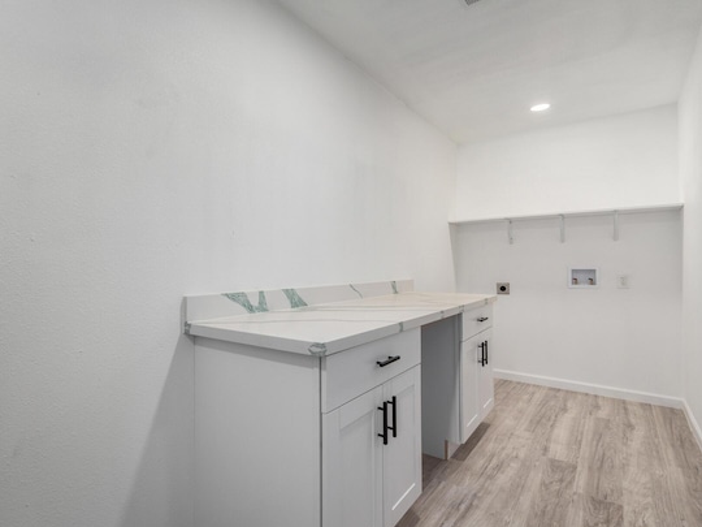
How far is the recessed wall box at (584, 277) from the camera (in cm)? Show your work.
Endpoints: (568, 278), (597, 278)
Real span ≈ 23.9 cm
Apparent span = 597 − 568 = 29 px
Focal length ≈ 380 px
Distance from the camera = focal length × real span ÷ apparent span = 380 × 23.9 ÷ 29 = 313.2 cm
